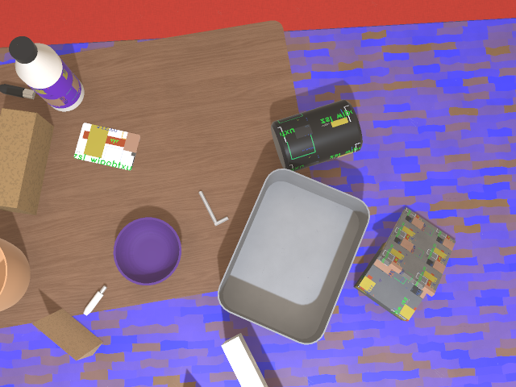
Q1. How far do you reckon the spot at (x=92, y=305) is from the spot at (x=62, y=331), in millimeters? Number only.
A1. 56

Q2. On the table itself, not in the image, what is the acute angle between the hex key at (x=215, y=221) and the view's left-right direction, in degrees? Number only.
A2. 63

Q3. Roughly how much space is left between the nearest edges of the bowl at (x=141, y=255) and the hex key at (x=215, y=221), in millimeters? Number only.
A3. 56

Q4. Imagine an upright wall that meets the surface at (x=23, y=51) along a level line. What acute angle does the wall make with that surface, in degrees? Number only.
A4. 90

